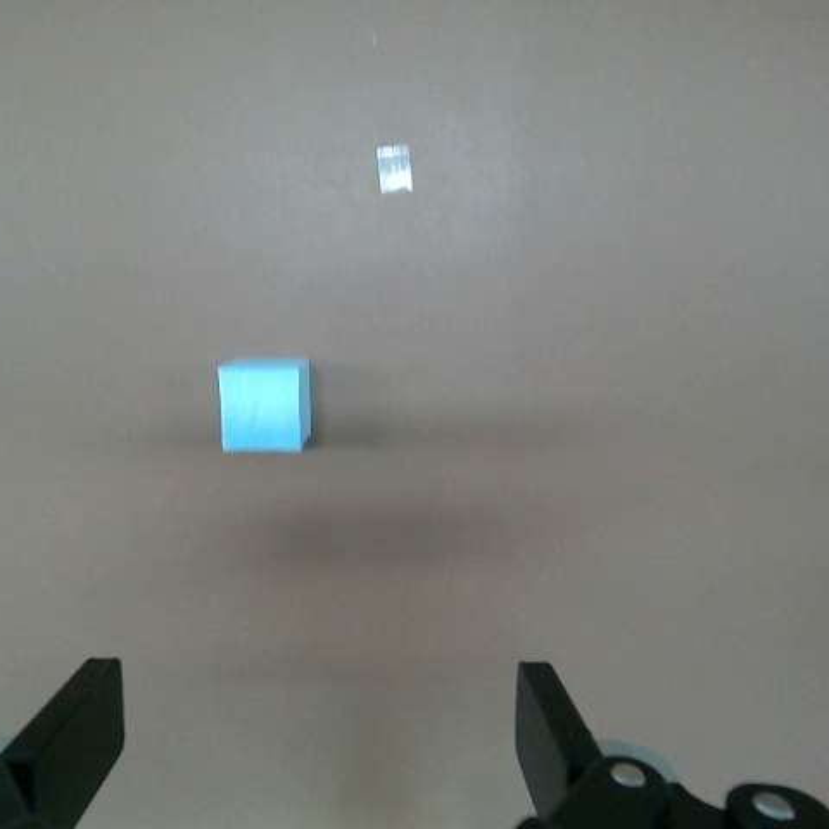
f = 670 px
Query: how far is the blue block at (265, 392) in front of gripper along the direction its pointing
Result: about 0.319 m
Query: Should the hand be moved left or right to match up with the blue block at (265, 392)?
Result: left
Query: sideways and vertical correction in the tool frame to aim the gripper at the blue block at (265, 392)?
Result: left 0.061 m and up 0.055 m
